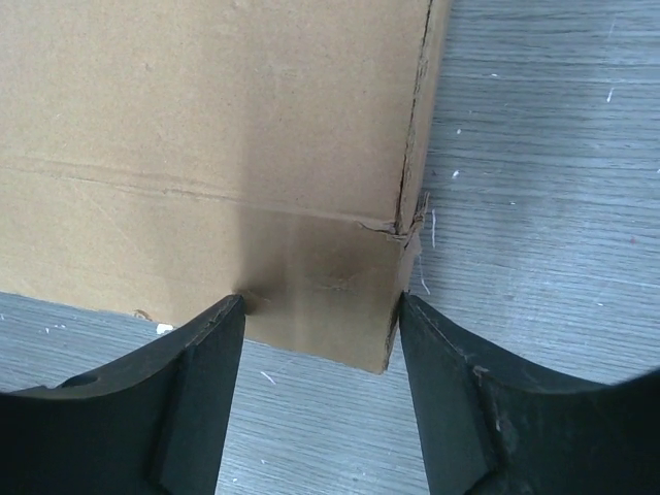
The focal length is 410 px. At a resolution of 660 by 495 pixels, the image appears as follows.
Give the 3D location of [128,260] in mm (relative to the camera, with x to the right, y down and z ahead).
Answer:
(-76, 3, 155)

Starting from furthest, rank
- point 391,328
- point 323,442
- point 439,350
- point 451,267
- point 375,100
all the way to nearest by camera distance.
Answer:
point 323,442 → point 451,267 → point 391,328 → point 375,100 → point 439,350

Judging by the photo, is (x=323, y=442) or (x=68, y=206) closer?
(x=68, y=206)

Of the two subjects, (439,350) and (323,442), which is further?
(323,442)

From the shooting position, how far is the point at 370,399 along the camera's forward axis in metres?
0.201

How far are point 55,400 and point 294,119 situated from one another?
0.342ft

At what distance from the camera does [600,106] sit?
15.6 cm

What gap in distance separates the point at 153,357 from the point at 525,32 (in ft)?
0.571

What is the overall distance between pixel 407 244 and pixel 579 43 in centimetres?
10.7

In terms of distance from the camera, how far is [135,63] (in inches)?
5.39

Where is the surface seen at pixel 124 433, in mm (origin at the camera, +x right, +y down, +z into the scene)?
(-31, 28, 62)

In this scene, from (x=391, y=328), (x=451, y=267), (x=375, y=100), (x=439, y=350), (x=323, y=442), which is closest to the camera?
(x=439, y=350)

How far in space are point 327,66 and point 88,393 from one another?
0.106 metres

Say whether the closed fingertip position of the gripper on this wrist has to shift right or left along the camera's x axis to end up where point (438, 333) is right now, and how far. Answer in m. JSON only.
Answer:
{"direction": "right", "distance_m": 0.031}

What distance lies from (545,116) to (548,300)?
7.7cm

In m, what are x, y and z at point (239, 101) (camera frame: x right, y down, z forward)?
(-0.028, -0.049, 0.132)

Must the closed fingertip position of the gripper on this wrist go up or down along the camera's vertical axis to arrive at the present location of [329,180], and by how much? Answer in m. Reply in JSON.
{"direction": "up", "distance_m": 0.041}

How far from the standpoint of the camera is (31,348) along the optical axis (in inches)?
9.85

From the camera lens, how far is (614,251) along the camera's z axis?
0.164 m

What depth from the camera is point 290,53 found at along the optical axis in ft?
0.409

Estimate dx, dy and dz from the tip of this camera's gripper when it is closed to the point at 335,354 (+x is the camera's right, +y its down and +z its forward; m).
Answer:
(0.006, 0.020, 0.003)

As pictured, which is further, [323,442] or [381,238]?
[323,442]

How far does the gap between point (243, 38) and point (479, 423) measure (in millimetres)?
124

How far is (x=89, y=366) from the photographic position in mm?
241

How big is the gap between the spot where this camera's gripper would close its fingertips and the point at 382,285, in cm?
2.6

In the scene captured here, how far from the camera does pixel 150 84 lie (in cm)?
13.7

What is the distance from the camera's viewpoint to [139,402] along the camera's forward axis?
0.067 metres
